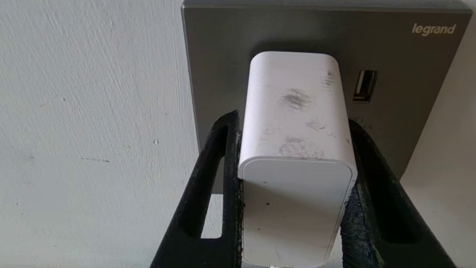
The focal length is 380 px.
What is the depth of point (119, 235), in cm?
21.0
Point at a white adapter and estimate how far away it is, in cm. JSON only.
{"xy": [297, 163], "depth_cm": 9.4}
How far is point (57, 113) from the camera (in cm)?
15.1
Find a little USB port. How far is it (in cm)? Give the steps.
Location: (367, 75)
Edges: (361, 101), (369, 70)
Apparent size = sqrt((369 - 361)**2 + (101 - 70)**2) = 32 px
Actual size ~ 1.1 cm
Distance from the camera = focal length * actual size / apparent size = 380 * 1.1 / 32 = 13.1 cm
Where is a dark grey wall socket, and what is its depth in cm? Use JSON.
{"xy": [390, 39], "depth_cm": 11.5}
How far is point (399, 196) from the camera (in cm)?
9.2
